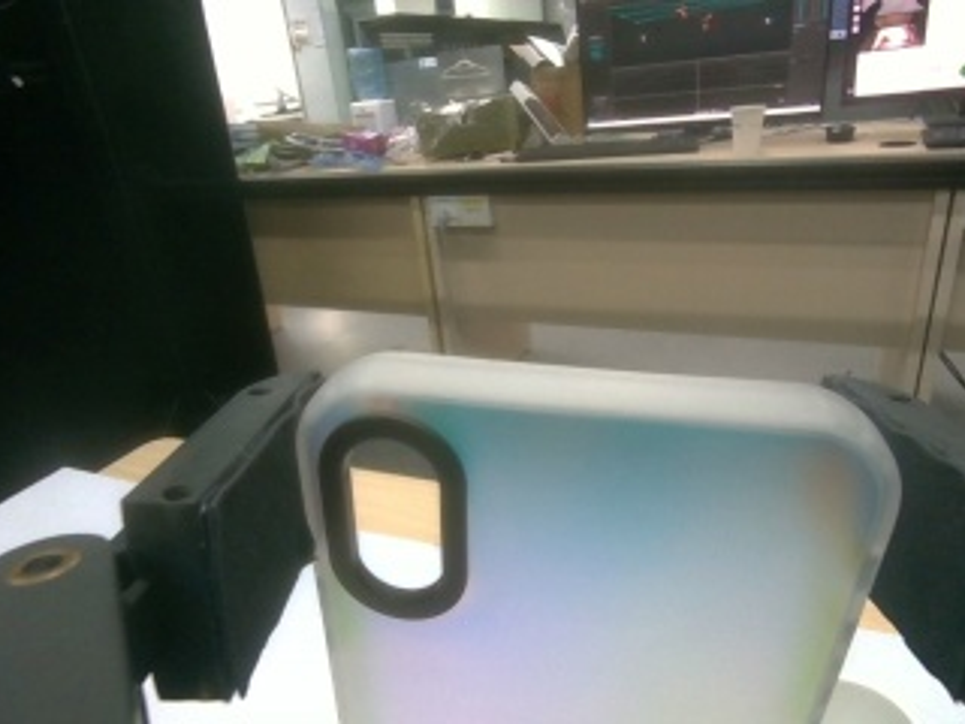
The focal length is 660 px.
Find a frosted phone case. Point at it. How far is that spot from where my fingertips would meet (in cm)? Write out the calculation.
Where the fingertips would meet: pixel (558, 401), depth ~ 11.2 cm
Frosted phone case: pixel (667, 505), depth ~ 7.7 cm
Ahead = object depth - fingertip depth = 7.7 - 11.2 = -3.5 cm
Right of the fingertips ~ 1.0 cm
Down from the fingertips ~ 1.0 cm
Straight-line distance = sqrt(ahead**2 + right**2 + down**2) = sqrt((-3.5)**2 + 1.0**2 + 1.0**2) = 3.8 cm
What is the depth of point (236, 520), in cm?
7.3
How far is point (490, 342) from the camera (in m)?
2.06
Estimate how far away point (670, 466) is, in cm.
7.5
